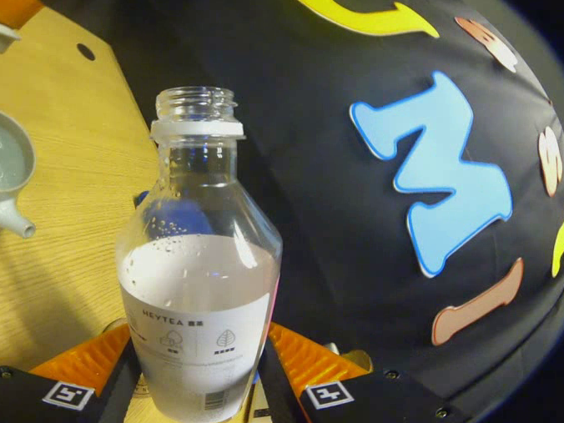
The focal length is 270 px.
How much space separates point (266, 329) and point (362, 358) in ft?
1.153

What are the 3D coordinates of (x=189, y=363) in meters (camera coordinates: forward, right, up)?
(0.074, -0.028, -0.061)

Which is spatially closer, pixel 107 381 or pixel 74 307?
pixel 107 381

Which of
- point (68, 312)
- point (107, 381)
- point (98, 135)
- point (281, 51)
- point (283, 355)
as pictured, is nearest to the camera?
point (107, 381)

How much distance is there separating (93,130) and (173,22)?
336 millimetres

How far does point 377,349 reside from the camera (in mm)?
428

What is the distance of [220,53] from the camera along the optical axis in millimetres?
389

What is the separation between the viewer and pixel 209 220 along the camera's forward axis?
0.080 m

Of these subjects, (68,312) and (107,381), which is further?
(68,312)

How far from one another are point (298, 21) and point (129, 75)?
36.4cm

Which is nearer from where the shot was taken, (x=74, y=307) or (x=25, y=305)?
(x=25, y=305)

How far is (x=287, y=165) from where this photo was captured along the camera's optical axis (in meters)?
0.400

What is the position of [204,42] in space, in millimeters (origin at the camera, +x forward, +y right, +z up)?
(388, -114, 360)

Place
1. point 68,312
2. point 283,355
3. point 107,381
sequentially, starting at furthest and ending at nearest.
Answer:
point 68,312
point 283,355
point 107,381

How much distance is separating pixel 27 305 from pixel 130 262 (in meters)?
0.144

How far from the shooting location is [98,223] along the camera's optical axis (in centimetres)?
23.4

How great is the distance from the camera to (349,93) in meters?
0.392

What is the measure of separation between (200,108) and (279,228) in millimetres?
338

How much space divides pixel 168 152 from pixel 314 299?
15.63 inches

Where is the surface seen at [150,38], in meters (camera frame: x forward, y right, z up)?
(0.389, -0.234, 0.416)

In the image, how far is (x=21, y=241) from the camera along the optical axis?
12.8 centimetres

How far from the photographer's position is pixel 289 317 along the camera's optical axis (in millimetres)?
425

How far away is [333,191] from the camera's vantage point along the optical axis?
1.311 feet
